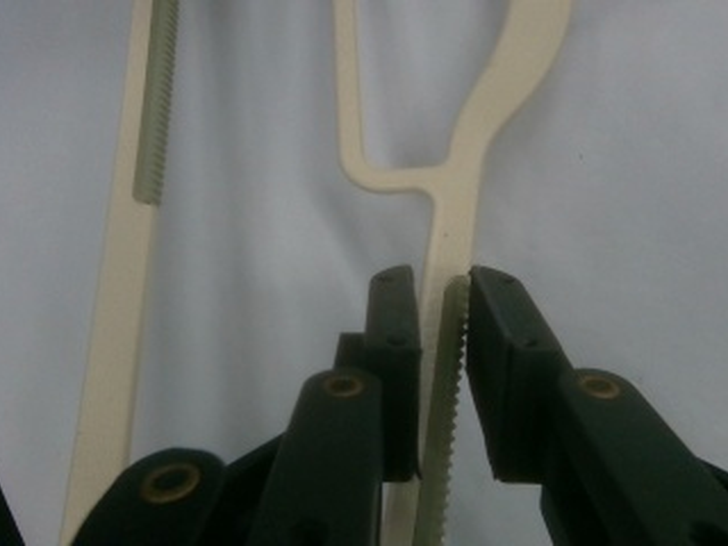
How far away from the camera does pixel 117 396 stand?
9.4 cm

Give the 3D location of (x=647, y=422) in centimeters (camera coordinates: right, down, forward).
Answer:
(3.5, 1.8, 5.9)

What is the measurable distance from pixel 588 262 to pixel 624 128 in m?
0.05

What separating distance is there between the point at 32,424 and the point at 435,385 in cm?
12.5

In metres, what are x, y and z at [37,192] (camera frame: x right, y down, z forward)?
(-0.103, -0.026, 0.162)

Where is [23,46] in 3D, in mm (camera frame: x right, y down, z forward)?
(-114, -76, 172)

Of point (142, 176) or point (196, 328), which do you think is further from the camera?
point (196, 328)

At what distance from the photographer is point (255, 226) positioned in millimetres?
156

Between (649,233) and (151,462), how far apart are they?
5.81 inches

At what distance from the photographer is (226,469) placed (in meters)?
0.06

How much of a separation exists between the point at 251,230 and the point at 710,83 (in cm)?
15.8

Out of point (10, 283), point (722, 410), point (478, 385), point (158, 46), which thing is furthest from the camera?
point (10, 283)

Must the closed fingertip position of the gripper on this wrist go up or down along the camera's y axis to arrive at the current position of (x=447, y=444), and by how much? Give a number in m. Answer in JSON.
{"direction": "down", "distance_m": 0.024}

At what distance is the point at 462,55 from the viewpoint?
162 millimetres

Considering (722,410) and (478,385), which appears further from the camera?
(722,410)

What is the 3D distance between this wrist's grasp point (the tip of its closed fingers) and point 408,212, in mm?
47

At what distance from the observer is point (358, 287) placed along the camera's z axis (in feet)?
0.49

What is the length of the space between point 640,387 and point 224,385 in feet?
0.40

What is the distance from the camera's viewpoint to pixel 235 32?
16.9 centimetres

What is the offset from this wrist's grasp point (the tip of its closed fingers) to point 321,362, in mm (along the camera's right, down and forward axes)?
(-28, 20, 34)

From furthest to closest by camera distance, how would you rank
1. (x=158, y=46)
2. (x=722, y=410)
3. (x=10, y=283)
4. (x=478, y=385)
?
(x=10, y=283)
(x=722, y=410)
(x=158, y=46)
(x=478, y=385)

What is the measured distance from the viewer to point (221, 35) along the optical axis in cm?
16.9

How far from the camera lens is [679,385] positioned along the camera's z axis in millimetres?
138

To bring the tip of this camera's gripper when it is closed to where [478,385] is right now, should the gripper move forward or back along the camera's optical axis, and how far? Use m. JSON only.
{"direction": "back", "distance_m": 0.027}

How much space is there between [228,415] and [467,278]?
87 mm

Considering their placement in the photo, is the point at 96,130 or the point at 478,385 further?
the point at 96,130

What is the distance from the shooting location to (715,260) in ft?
0.47
